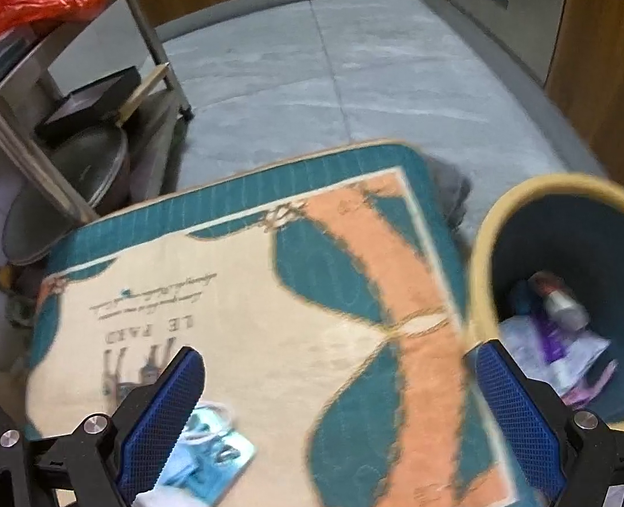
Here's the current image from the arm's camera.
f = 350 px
Depth reading at the spot at <488, 463>?
[A] 9 centimeters [B] 44 centimeters [C] 20 centimeters
C
Depth reading at the spot at <556, 115>?
[A] 57 centimeters [B] 27 centimeters [C] 119 centimeters [D] 13 centimeters
A
Depth reading at the spot at <95, 119>?
[A] 60 centimeters [B] 179 centimeters [C] 104 centimeters
A
Depth reading at the spot at <265, 20>?
[A] 265 centimeters [B] 122 centimeters
B
